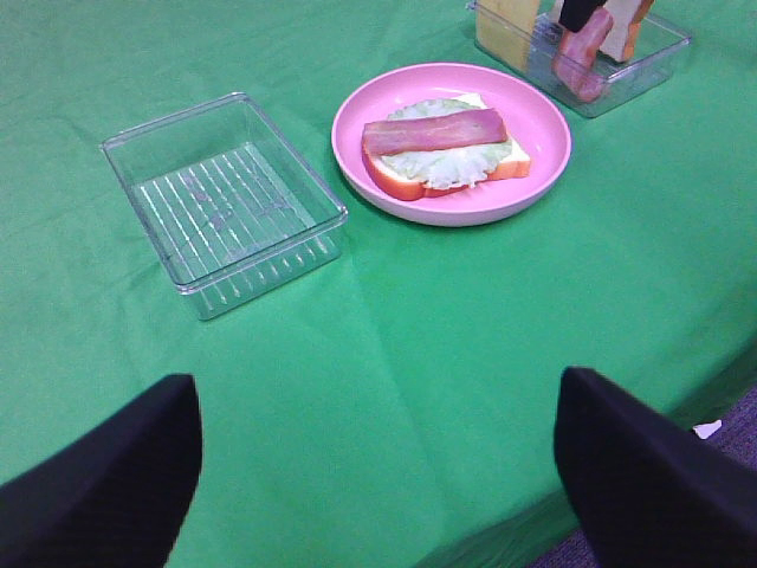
the sandwich at <438, 147> est. width (inches) ... 5.1
the sandwich at <438, 147> z distance from camera (inches) ... 20.0
distance the plate at <535, 121> to the sandwich at <438, 147> (inches) ... 4.3
